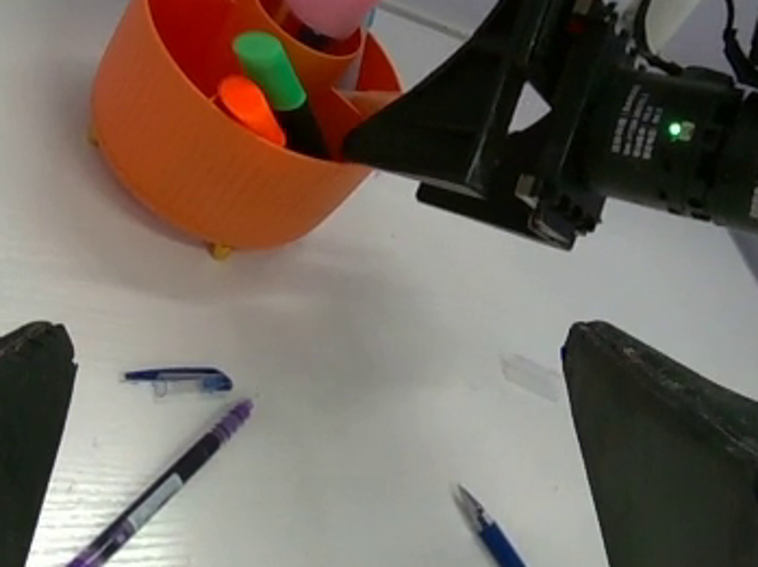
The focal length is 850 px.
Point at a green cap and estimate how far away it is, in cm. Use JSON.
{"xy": [263, 57], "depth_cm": 37.3}
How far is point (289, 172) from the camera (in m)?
0.392
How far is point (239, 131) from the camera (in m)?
0.372
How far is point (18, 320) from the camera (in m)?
0.361
